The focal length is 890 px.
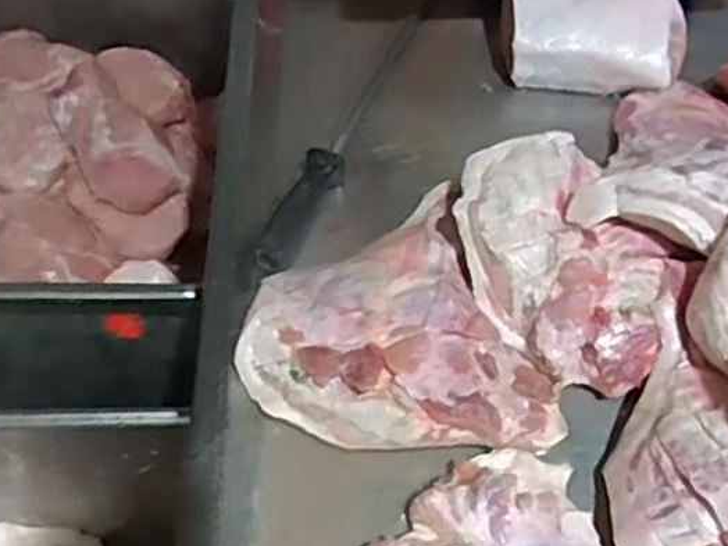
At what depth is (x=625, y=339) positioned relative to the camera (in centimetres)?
63.9

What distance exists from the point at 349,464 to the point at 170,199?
0.604 metres

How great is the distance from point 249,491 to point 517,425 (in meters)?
0.192

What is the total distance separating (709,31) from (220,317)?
603mm

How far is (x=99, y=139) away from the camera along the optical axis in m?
1.093

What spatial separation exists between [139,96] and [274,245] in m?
0.604

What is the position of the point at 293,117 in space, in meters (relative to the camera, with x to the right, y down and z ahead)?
(-0.064, -0.141, 0.814)

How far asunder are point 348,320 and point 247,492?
0.462 ft

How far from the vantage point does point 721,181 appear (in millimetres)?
650

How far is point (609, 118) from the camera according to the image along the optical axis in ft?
2.677

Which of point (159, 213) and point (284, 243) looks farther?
point (159, 213)

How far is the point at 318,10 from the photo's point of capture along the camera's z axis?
915mm

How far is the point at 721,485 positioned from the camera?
0.543 meters

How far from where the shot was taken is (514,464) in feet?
1.993

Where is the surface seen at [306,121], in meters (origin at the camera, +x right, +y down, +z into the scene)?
(-0.052, -0.137, 0.811)

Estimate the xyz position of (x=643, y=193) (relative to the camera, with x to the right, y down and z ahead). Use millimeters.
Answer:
(203, -57, 651)

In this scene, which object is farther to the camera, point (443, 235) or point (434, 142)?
point (434, 142)

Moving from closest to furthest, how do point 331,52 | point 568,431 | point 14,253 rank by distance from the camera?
point 568,431, point 331,52, point 14,253

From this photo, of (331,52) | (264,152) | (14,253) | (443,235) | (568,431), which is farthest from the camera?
(14,253)

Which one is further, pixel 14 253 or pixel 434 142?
pixel 14 253

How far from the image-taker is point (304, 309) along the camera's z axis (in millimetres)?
652

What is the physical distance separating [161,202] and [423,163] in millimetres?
449

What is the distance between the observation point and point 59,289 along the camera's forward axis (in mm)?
815
